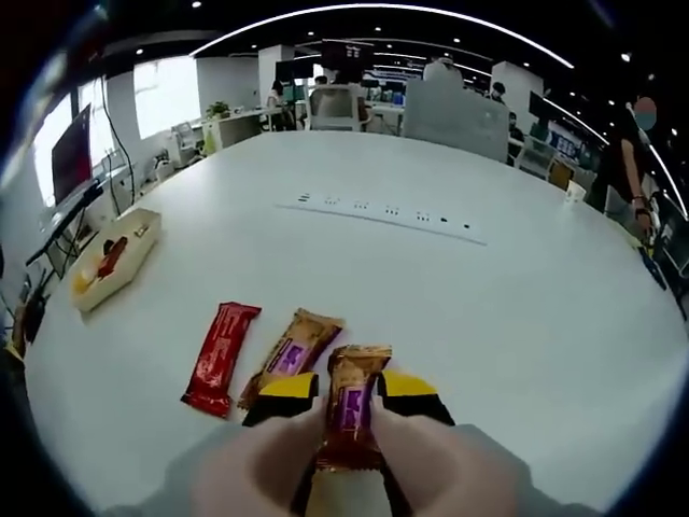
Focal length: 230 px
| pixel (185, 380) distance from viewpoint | 121 millimeters |
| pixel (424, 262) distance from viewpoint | 222 millimeters |
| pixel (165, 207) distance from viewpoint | 326 millimeters |
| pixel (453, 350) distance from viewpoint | 150 millimeters |
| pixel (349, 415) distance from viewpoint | 95 millimeters |
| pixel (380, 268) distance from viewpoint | 214 millimeters |
